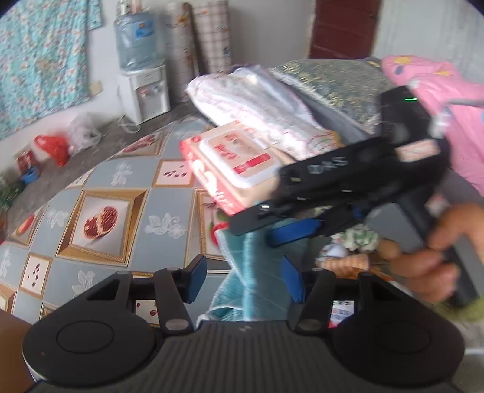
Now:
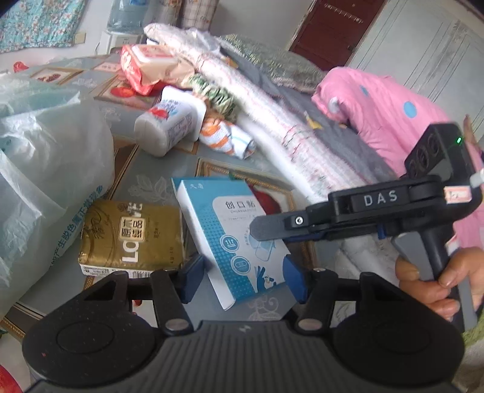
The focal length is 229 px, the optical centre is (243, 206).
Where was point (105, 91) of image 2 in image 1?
[204, 239]
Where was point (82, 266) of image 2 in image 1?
out of view
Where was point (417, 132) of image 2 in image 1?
out of view
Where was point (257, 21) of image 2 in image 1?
[273, 13]
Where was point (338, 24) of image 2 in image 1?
out of view
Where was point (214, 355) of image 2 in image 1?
on the gripper
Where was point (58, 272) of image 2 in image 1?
out of view
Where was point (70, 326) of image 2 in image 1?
on the gripper
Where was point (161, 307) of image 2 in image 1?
on the gripper
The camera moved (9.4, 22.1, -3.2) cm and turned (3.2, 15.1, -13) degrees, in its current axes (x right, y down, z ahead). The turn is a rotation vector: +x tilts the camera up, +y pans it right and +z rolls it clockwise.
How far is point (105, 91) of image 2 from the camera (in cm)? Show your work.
Same point in image 1: (204, 239)
Lens distortion: too large to triangulate
Depth ≈ 28.5 cm
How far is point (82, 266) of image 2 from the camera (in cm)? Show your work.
Same point in image 1: out of view, so can't triangulate
Depth ≈ 11.9 cm
